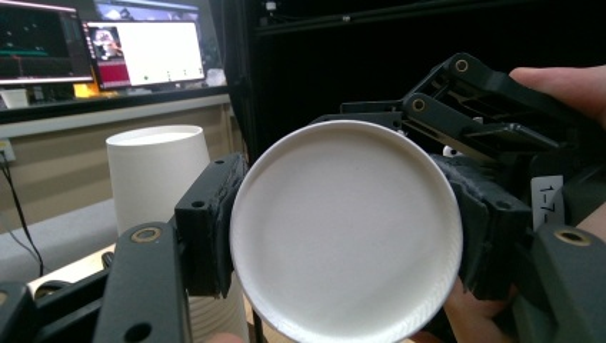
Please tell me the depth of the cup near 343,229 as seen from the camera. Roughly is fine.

0.1 metres.

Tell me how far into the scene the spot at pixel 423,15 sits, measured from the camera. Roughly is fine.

1.0 metres.

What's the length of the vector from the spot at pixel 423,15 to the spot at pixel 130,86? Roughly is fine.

1.6 metres.

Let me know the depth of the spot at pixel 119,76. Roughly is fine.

1.7 metres.

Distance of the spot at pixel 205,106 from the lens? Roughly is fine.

1.8 metres.

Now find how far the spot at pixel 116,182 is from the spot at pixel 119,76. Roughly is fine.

1.9 metres.

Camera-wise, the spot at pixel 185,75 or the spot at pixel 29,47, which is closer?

The spot at pixel 29,47.

